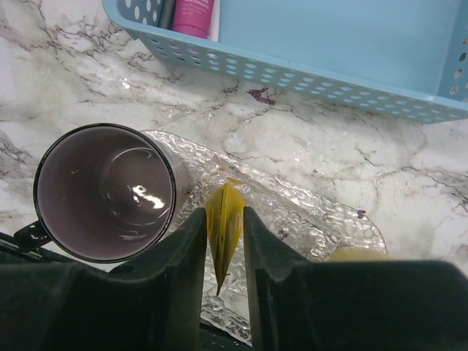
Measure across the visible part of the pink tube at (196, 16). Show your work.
Real span ~ 3.0 cm
Edges: (175, 13), (211, 19)
Apparent span = sqrt((211 - 175)**2 + (19 - 13)**2) = 36 px
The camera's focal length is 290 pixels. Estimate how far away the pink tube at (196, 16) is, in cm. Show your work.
Distance = focal length * real span / apparent span = 290 * 3.0 / 36 = 24.2 cm
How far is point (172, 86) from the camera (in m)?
0.27
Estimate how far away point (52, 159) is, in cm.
17.9
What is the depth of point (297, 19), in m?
0.26
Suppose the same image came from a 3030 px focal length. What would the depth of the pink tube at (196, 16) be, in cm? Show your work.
Distance = focal length * real span / apparent span = 3030 * 3.0 / 36 = 252.5 cm
